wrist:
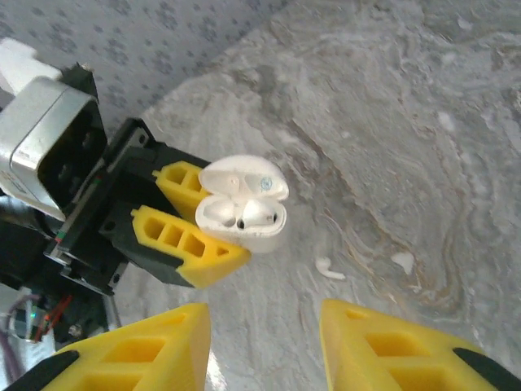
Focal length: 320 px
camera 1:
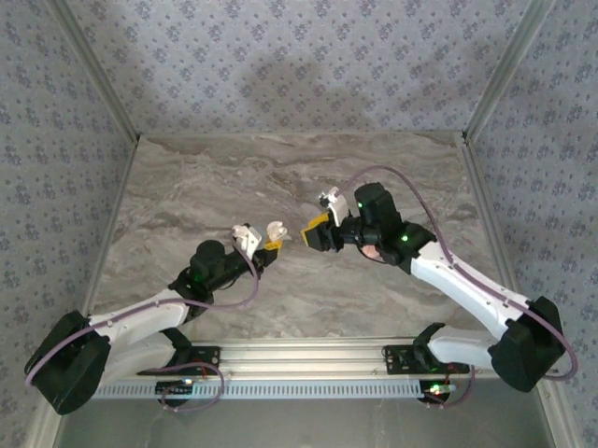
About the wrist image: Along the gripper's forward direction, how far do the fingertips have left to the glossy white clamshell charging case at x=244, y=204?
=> The approach depth from the fingertips to the glossy white clamshell charging case at x=244, y=204 is about 0.07 metres.
